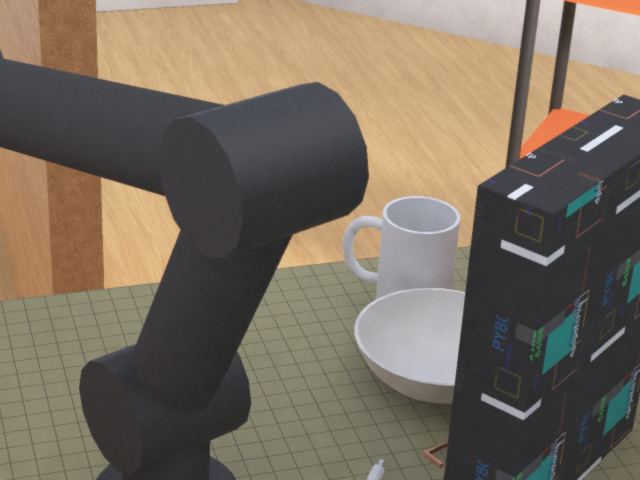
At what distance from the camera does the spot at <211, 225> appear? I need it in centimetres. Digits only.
81.9

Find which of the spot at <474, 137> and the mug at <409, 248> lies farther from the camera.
spot at <474, 137>

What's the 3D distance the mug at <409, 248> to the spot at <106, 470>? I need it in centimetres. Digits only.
35.8

